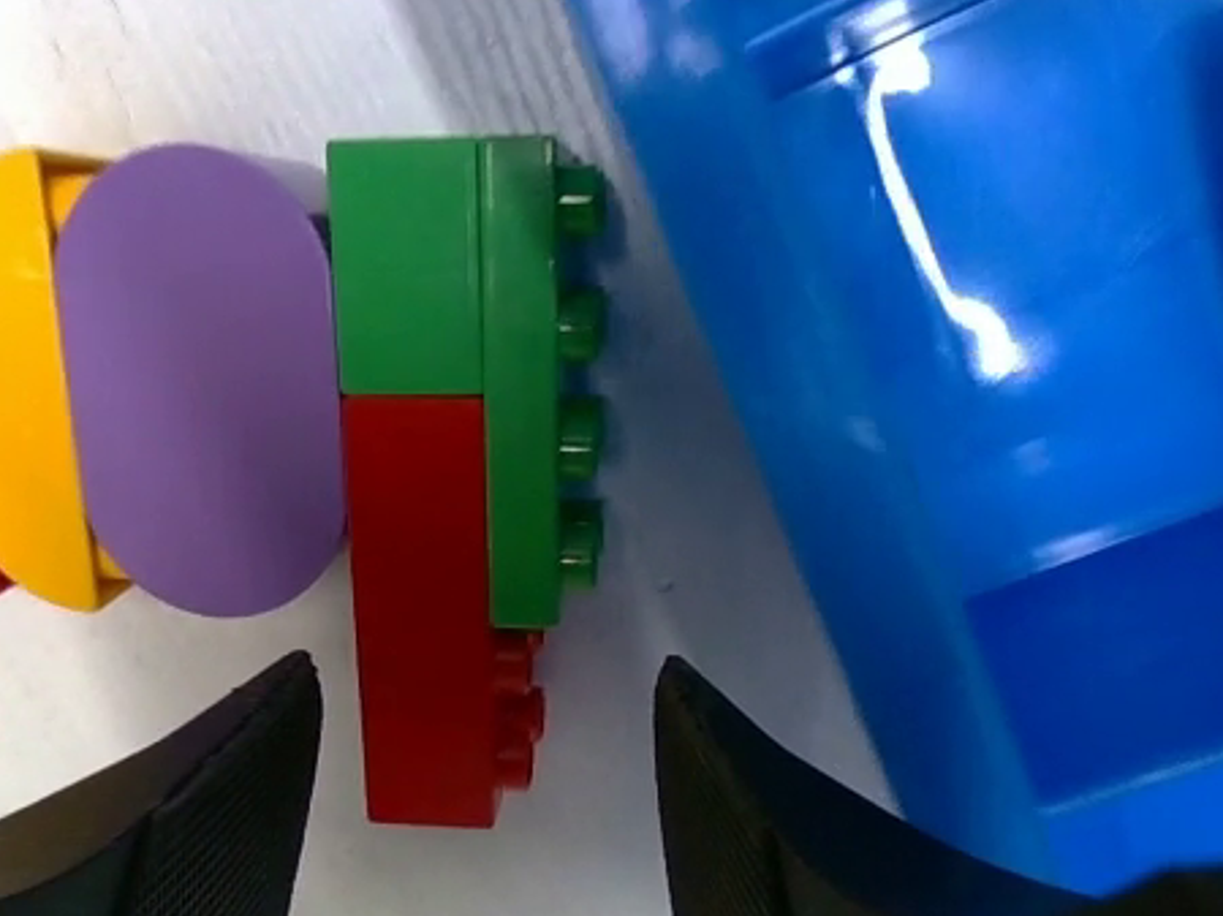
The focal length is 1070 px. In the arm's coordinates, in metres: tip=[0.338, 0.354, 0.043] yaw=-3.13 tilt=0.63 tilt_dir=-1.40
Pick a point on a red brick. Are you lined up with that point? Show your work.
Red brick: at (433, 602)
Spot straight below the gripper: (483, 681)
Error right in the picture ~ -0.007 m
Error up in the picture ~ 0.012 m
Picture right, in the arm's axes = (cos(yaw), sin(yaw)) = (cos(-3.13), sin(-3.13)) = (-1.000, -0.012)
Picture up, in the arm's axes = (-sin(yaw), cos(yaw)) = (0.012, -1.000)
Move = error right * picture right + error up * picture up = -0.007 * (-1.000, -0.012) + 0.012 * (0.012, -1.000) = (0.007, -0.012) m
Target = tip + move = (0.338, 0.354) + (0.007, -0.012) = (0.345, 0.342) m
Distance to move = sqrt(0.007**2 + (-0.012)**2) = 0.014 m
Lined up (within 0.02 m)? 0.014 < 0.02, so yes
